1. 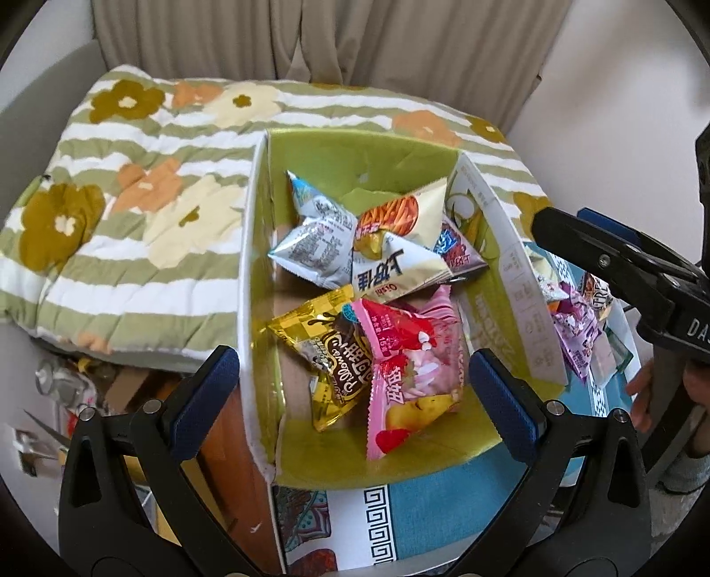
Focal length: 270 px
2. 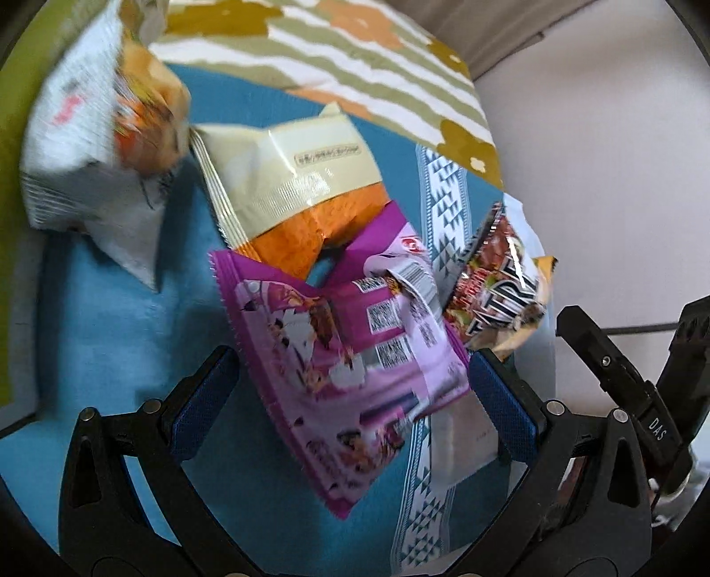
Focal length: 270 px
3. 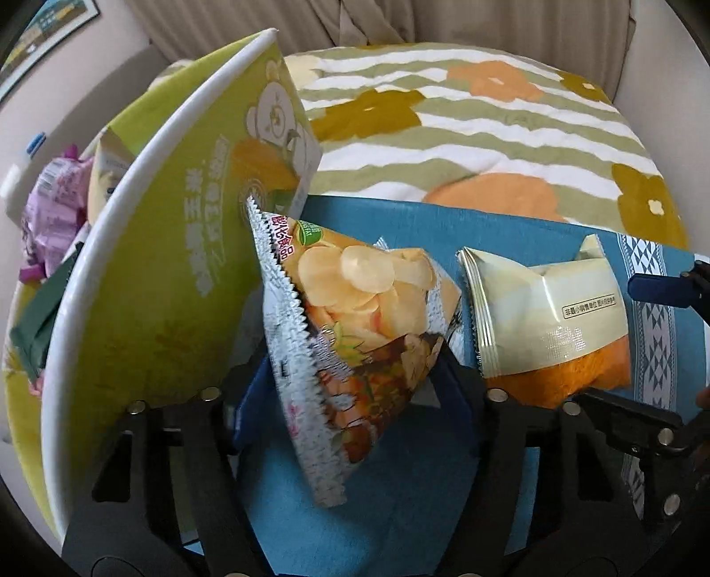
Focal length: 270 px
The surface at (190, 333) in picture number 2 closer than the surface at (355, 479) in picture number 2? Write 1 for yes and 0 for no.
0
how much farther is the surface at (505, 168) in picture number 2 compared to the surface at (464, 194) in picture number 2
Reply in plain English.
The surface at (505, 168) in picture number 2 is more remote from the camera than the surface at (464, 194) in picture number 2 by 0.553 m.
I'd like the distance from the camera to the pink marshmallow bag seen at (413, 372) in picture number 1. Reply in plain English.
As far as I can tell, the pink marshmallow bag seen at (413, 372) in picture number 1 is 0.162 m from the camera.
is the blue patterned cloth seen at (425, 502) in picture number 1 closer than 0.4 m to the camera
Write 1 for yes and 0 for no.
1
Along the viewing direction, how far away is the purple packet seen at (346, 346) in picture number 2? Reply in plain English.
From the lens, the purple packet seen at (346, 346) in picture number 2 is about 0.085 m away.
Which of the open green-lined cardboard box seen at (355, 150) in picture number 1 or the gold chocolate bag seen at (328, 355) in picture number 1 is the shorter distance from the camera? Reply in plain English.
In the comparison between the open green-lined cardboard box seen at (355, 150) in picture number 1 and the gold chocolate bag seen at (328, 355) in picture number 1, the closer to the camera is the gold chocolate bag.
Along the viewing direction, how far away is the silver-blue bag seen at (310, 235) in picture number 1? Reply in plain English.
The distance from the camera to the silver-blue bag seen at (310, 235) in picture number 1 is 0.241 m.
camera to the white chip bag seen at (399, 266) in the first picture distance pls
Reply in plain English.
The scene depth at the white chip bag seen at (399, 266) in the first picture is 0.218 m.
